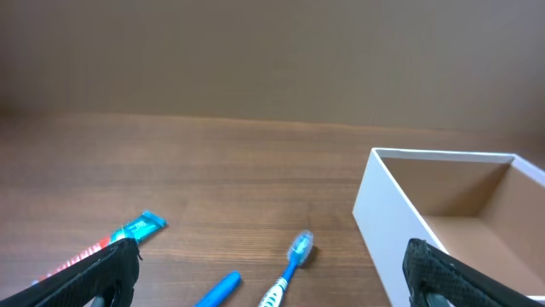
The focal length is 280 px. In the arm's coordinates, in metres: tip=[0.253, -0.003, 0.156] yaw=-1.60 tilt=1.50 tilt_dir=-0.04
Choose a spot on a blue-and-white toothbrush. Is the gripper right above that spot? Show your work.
Blue-and-white toothbrush: at (301, 246)
Where the gripper would land: below the image
Offset right in the image ~ 0.045 m
Offset up in the image ~ 0.140 m
Image right, in the arm's axes = (cos(yaw), sin(yaw)) = (cos(-1.60), sin(-1.60)) = (-0.029, -1.000)
Image up, in the arm's axes = (-sin(yaw), cos(yaw)) = (1.000, -0.029)
Move = offset right * image right + offset up * image up = 0.045 * (-0.029, -1.000) + 0.140 * (1.000, -0.029) = (0.139, -0.049) m
New position = tip + move = (0.253, -0.003) + (0.139, -0.049) = (0.392, -0.052) m
Length of the move = sqrt(0.139**2 + (-0.049)**2) = 0.147 m
Lined up (within 0.02 m)? 0.147 >= 0.02, so no
